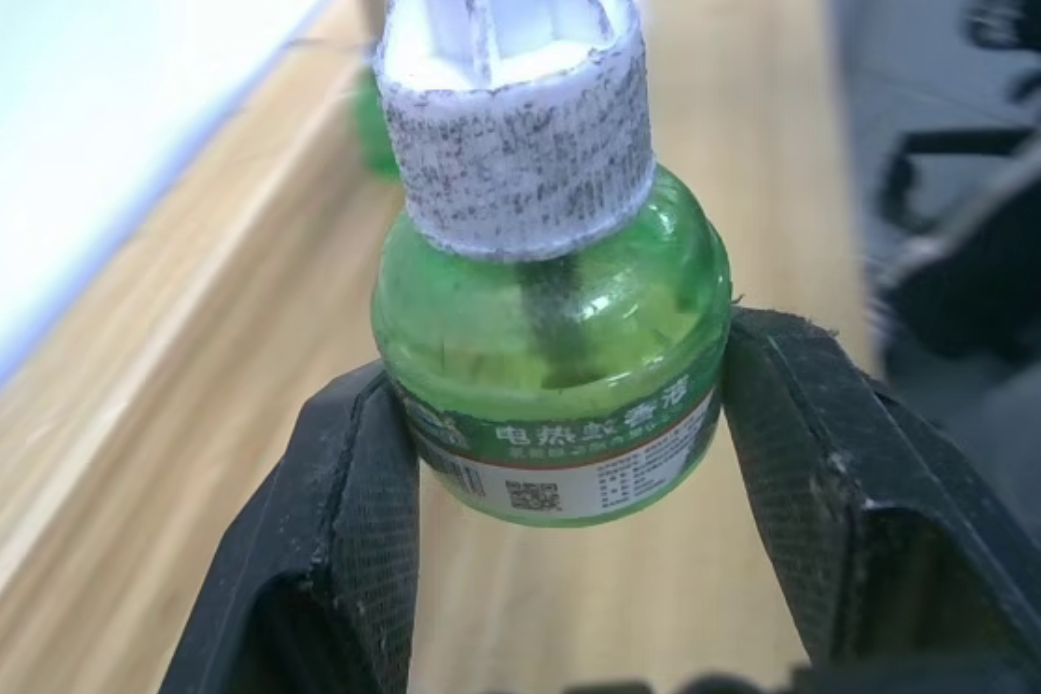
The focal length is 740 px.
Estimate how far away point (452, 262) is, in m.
0.071
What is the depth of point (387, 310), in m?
0.079
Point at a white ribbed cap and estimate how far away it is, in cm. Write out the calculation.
Location: (510, 60)
Edge pixels: (375, 70), (643, 46)
Span in pixels = sqrt((643 - 375)^2 + (70 - 46)^2) = 269 px
Actual span ≈ 2.3 cm
Depth = focal length * actual span / span in pixels = 740 * 2.3 / 269 = 6.3 cm
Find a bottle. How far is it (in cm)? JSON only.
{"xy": [551, 305], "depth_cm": 7.0}
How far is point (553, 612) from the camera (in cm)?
17.8
